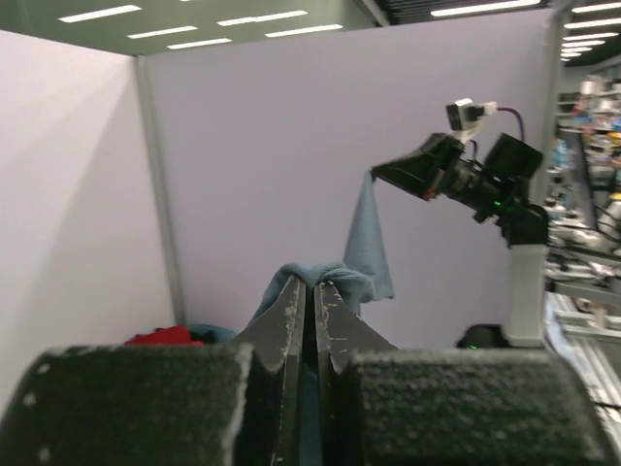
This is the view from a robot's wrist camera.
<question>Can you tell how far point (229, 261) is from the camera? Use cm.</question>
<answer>117 cm</answer>
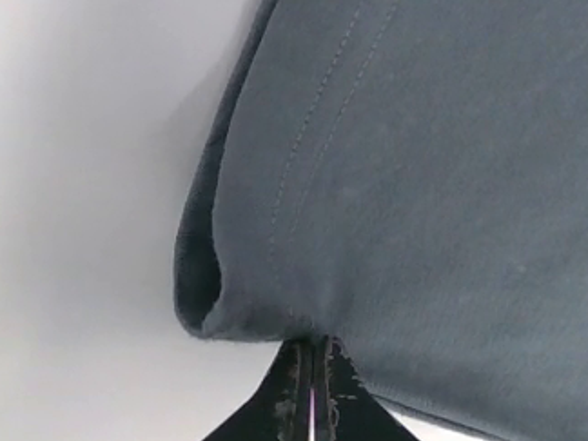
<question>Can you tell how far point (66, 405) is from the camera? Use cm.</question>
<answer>16 cm</answer>
